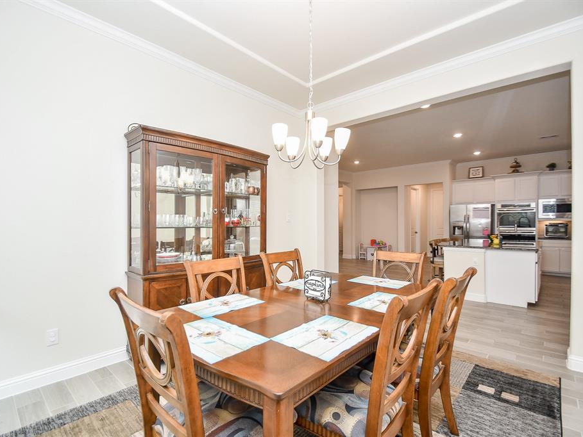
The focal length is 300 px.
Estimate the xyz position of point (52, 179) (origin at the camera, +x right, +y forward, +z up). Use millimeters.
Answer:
(-1743, 2170, 282)

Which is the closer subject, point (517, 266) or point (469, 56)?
point (469, 56)

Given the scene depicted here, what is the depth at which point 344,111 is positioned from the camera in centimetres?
381

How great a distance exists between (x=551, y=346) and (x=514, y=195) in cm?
500

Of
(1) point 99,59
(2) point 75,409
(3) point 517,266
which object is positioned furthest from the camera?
(3) point 517,266

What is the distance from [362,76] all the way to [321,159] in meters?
1.75

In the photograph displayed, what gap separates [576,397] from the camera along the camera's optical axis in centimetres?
206

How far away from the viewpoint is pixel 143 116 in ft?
8.71

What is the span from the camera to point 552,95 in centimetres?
382

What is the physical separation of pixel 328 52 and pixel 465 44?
3.98 feet

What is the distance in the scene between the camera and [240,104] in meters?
3.50

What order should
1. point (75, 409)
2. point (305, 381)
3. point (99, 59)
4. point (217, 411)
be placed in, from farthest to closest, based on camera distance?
point (99, 59), point (75, 409), point (217, 411), point (305, 381)

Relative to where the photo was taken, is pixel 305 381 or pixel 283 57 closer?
pixel 305 381

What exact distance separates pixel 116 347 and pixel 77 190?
1315 millimetres

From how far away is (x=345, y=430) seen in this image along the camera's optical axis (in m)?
1.08

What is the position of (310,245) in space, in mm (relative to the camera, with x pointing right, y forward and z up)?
(259, 4246, -386)

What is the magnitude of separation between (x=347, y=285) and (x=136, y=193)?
1.81m

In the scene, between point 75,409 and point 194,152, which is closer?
point 75,409

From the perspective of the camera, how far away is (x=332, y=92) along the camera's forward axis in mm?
3663

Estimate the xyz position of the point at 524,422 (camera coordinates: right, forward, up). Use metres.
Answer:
(1.38, 1.80, -1.21)

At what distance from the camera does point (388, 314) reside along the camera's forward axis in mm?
932

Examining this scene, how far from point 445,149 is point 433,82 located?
386cm

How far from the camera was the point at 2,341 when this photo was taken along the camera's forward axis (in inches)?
77.2
